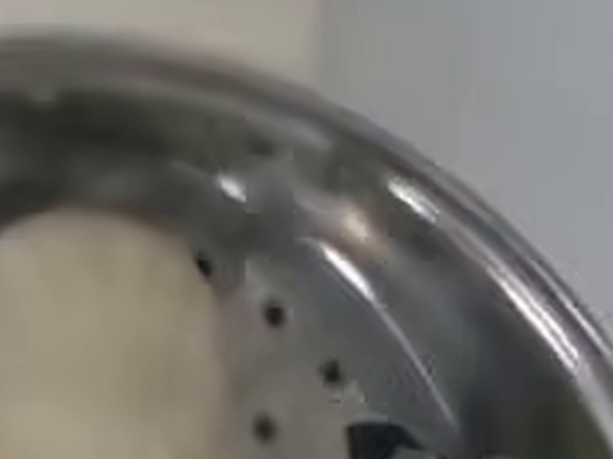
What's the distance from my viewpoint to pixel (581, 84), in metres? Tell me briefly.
The distance from the camera to pixel (581, 84) is 0.47 meters.
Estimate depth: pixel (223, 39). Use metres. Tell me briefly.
Seen from the camera, pixel (223, 39) lies at a depth of 0.21 meters.
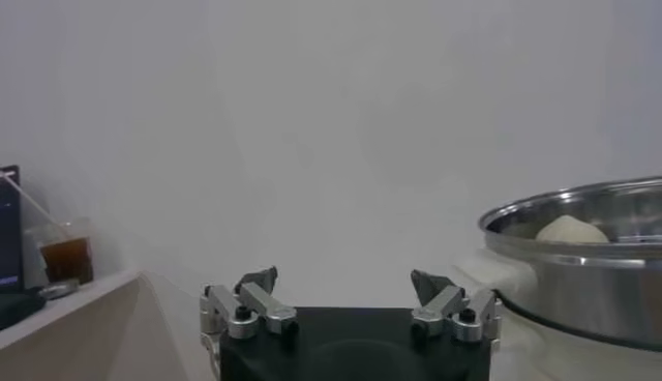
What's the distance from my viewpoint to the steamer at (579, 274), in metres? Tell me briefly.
The distance from the camera to the steamer at (579, 274) is 0.25 meters.
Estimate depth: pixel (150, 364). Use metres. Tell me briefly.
Seen from the camera, pixel (150, 364) lies at a depth of 0.71 meters.
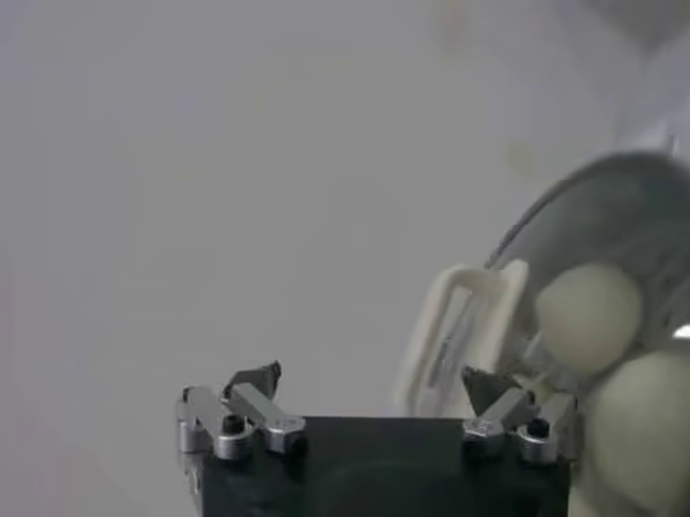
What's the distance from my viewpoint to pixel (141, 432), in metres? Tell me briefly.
The distance from the camera to pixel (141, 432) is 0.55 meters.
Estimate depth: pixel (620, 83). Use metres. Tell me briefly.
Seen from the camera, pixel (620, 83) lies at a depth of 0.76 meters.
